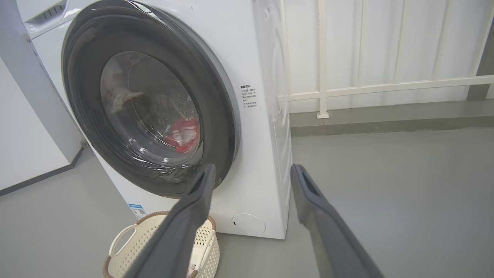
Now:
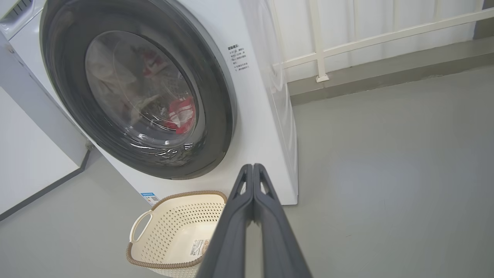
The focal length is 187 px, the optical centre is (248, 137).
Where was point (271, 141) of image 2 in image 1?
[267, 175]
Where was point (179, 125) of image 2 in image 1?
[180, 143]
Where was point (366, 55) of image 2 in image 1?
[366, 100]
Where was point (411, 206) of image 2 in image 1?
[396, 258]
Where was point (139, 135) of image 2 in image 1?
[141, 149]
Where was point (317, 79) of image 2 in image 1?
[318, 116]
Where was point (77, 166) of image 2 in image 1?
[68, 162]
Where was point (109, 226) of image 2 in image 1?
[88, 233]
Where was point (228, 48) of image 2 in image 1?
[241, 87]
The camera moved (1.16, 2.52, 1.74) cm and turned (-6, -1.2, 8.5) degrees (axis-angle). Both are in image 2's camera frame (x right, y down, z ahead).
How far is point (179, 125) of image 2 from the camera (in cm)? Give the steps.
Match in image 1: (180, 143)
Lens distortion: small
Without the rotation = (180, 143) rotated by (6, 1.2, -8.5) degrees = (185, 133)
Parallax in y = 133 - 125 = 8 px, too small to triangulate
Depth: about 56.8 cm
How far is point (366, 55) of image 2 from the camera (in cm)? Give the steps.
Match in image 1: (366, 100)
Lens distortion: small
Without the rotation = (366, 100) rotated by (6, 1.2, -8.5) degrees = (367, 60)
Parallax in y = 60 - 55 = 5 px, too small to triangulate
Depth: about 100.9 cm
